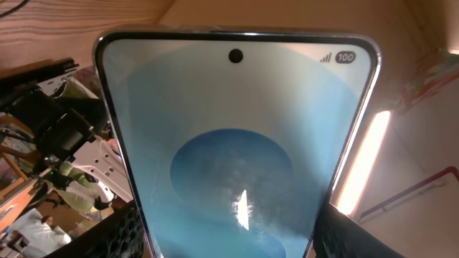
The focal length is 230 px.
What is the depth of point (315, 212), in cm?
8.5
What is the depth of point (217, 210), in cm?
8.5
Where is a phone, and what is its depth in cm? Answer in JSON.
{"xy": [237, 104], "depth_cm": 6.4}
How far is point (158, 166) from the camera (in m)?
0.075
